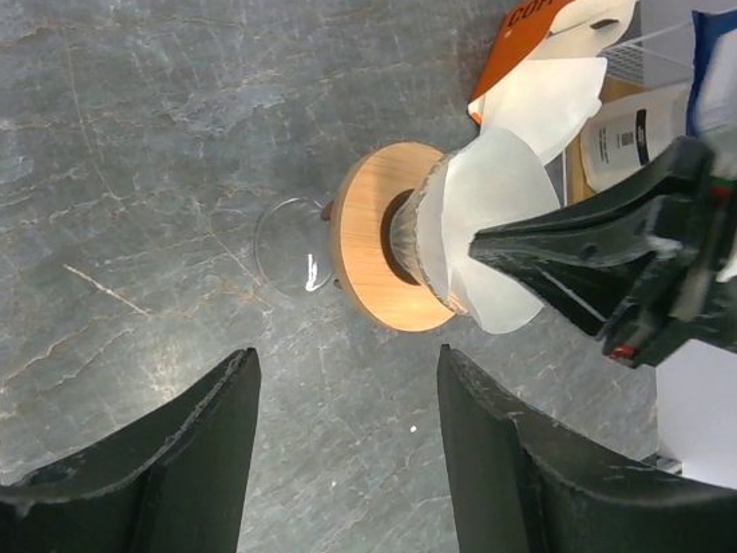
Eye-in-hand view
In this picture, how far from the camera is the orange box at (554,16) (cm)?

The orange box at (554,16) sits 54.3 cm from the camera.

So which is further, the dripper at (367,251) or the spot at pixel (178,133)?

When the dripper at (367,251) and the spot at pixel (178,133) are compared by camera distance, the farther is the spot at pixel (178,133).

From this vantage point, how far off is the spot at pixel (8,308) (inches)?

The spot at pixel (8,308) sits 14.1 in from the camera.

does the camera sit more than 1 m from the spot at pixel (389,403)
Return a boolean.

False

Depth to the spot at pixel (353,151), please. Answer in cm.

Along the camera's viewing axis, the spot at pixel (353,151) is 51.9 cm out.

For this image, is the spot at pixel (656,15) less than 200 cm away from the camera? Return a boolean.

True

